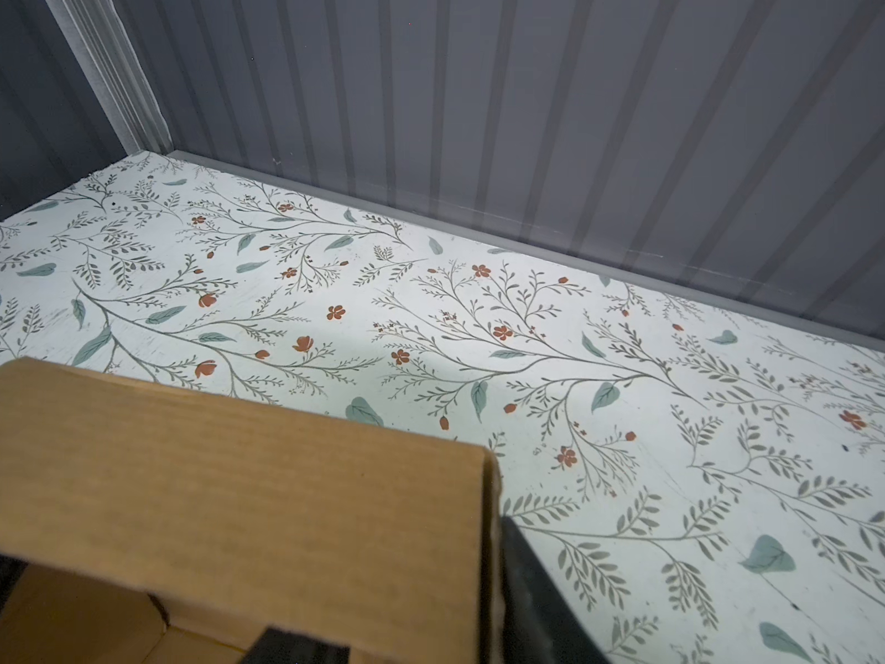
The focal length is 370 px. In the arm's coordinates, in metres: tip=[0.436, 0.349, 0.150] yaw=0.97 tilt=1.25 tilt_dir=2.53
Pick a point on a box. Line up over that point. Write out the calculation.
Box: at (321, 527)
Spot straight below the gripper: (413, 629)
Offset right in the picture ≈ -0.021 m
Offset up in the picture ≈ -0.005 m (measured parallel to the ground, though from here the point appears above the landing spot)
Picture right, in the arm's axes = (cos(yaw), sin(yaw)) = (cos(0.97), sin(0.97)) = (0.565, 0.825)
Picture up, in the arm's axes = (-sin(yaw), cos(yaw)) = (-0.825, 0.565)
Move = offset right × picture right + offset up × picture up = -0.021 × (0.565, 0.825) + (-0.005) × (-0.825, 0.565) = (-0.008, -0.020) m
Goal = tip + move = (0.436, 0.349) + (-0.008, -0.020) = (0.428, 0.329) m
Length of the move = √((-0.008)² + (-0.020)²) = 0.022 m
Lined up to begin with (within 0.02 m)? 0.022 ≥ 0.02, so no
